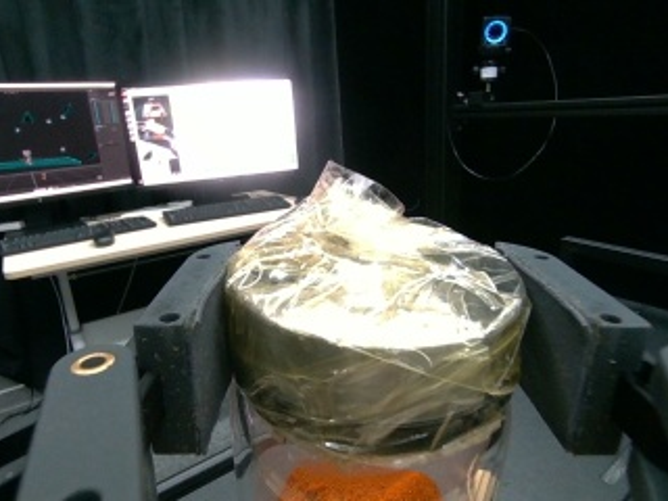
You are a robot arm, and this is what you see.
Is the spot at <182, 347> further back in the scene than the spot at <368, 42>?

No.

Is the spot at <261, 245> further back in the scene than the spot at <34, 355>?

No.

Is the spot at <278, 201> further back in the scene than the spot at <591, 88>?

Yes.

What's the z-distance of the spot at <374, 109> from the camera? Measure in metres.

1.5

